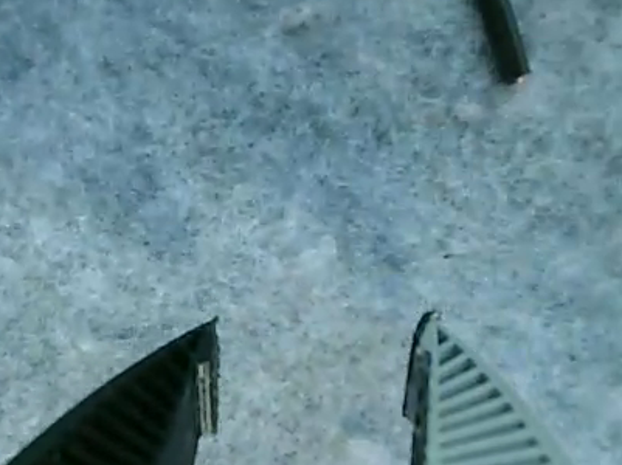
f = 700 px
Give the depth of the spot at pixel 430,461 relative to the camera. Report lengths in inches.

3.7 in

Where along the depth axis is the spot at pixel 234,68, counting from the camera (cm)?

13.6 cm

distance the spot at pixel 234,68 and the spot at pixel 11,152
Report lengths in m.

0.048 m

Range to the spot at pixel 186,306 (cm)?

14.3 cm

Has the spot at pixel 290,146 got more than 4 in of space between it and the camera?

yes

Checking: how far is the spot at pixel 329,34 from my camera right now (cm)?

13.7 cm

